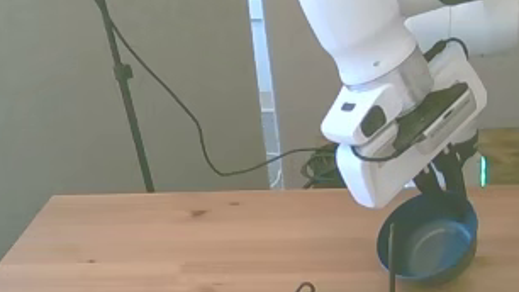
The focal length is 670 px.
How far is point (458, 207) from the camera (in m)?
0.793
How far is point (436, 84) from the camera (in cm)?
72.4
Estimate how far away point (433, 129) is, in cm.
73.6
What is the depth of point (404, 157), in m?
0.722
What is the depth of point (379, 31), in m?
0.641
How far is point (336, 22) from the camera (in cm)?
63.1
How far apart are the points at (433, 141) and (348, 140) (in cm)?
11.7
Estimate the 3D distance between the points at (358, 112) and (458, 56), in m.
0.149
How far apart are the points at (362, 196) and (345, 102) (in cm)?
9.9
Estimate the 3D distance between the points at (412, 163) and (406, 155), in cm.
1.4
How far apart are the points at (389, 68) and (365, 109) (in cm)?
4.6
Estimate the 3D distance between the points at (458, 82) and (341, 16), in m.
0.179
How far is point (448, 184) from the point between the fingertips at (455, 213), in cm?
4.7
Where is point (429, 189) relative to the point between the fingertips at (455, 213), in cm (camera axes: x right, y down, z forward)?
-3.5, -2.6, -3.2
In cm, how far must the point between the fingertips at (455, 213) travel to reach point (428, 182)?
6.9
